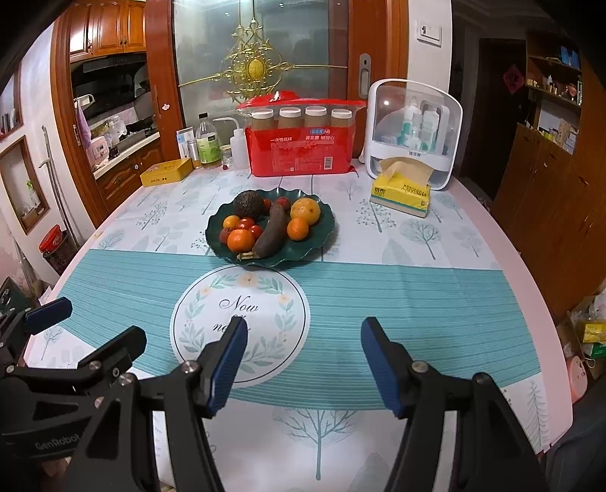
What depth does the camera see the spot at pixel x=464, y=420 at? Use cm. Leave out the unit.
5.6

Find the avocado and give the pixel. Not visible? Then just say none.
x=248, y=204

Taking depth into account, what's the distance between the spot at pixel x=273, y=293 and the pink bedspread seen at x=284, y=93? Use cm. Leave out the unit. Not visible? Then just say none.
none

Locate the dark green wavy plate with one point. Not visible? Then just say none.
x=322, y=234

Find a yellow fruit and give the pixel. Not visible? Then just say none.
x=305, y=210

How far does the dark overripe banana lie from the point of view of this shot? Use cm. Leave out the unit. Not visible? Then just say none.
37.7

